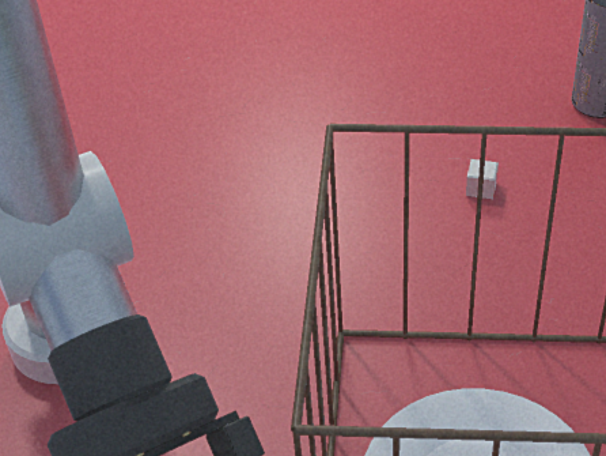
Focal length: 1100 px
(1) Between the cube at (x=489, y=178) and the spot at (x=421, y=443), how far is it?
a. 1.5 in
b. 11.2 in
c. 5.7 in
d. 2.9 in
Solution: b
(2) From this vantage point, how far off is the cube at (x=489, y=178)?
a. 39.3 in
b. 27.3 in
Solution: a
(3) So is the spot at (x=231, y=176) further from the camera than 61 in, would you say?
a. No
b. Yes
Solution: a
